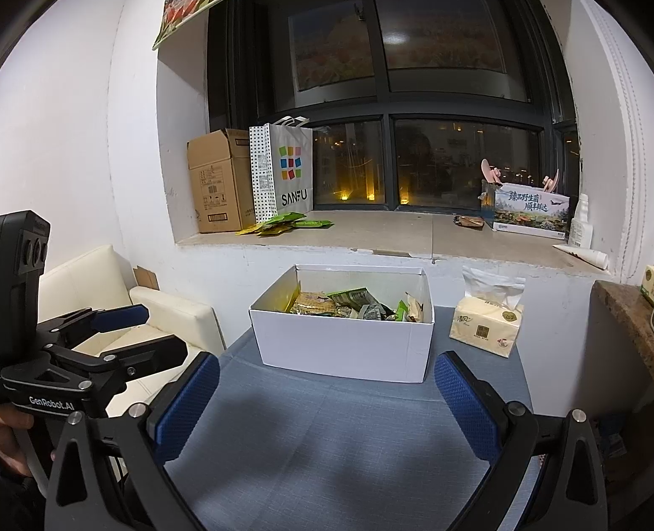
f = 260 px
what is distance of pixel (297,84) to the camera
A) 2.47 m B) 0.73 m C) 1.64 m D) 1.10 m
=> D
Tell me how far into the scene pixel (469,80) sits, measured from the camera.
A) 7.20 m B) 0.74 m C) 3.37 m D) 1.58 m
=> B
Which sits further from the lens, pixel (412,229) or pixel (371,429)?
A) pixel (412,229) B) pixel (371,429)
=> A
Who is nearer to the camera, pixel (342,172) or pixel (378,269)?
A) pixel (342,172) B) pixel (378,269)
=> B
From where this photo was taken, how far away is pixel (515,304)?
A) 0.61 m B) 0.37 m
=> B
